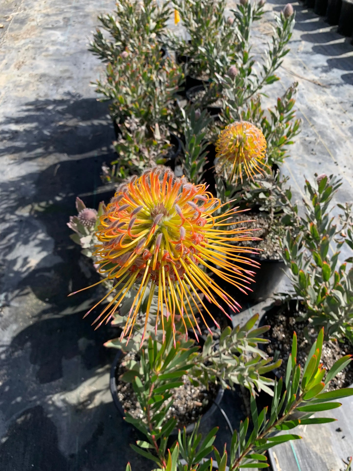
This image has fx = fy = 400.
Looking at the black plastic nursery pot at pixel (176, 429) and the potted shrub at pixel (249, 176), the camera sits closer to the black plastic nursery pot.
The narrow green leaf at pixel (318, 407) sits 405 mm from the camera.
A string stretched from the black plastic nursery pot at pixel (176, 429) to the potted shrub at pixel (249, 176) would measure 409 mm.
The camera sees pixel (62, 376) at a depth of 730 mm.
